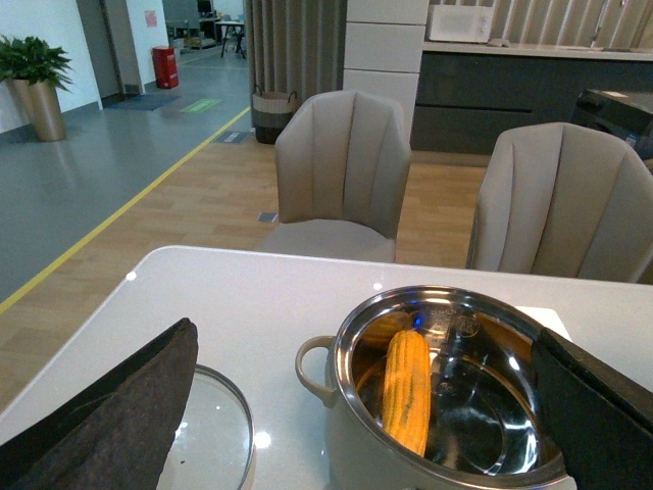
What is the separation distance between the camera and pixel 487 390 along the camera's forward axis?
45.3 centimetres

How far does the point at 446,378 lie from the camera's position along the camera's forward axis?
47.3cm

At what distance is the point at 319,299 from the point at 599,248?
0.89 metres

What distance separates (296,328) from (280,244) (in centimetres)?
80.7

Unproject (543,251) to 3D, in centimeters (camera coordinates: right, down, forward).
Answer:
(64.6, 0.2, 120.0)

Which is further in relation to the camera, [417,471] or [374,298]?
[374,298]

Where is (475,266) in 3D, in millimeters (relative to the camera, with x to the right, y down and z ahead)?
(427, 45, 1153)

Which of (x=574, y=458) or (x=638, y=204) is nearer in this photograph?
(x=574, y=458)

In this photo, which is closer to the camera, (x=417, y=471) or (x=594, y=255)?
(x=417, y=471)

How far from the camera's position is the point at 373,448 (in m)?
0.32

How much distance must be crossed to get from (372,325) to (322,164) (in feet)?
3.75

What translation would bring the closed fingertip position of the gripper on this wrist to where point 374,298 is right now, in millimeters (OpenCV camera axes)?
(46, 31, 350)

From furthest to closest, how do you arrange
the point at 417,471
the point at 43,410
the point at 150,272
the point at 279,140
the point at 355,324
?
the point at 279,140
the point at 150,272
the point at 43,410
the point at 355,324
the point at 417,471

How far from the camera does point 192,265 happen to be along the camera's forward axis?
2.545 ft

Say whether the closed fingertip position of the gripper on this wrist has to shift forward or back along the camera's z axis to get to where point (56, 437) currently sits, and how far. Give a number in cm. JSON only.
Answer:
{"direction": "back", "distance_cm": 4.0}

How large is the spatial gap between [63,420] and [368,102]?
1.48 metres

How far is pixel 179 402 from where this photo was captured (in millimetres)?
90

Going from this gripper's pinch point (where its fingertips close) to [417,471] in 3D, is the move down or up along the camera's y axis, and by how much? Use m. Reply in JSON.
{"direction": "down", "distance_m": 0.141}

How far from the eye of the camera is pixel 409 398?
40.7 cm

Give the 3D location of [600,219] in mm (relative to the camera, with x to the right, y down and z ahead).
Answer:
(754, -85, 1107)

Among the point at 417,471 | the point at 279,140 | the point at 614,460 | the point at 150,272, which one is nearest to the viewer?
the point at 614,460

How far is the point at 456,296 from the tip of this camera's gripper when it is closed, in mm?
391

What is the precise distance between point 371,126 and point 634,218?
0.82m

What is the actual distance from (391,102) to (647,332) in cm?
103.4

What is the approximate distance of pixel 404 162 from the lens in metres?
1.33

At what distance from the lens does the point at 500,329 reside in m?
0.45

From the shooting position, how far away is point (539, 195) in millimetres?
1135
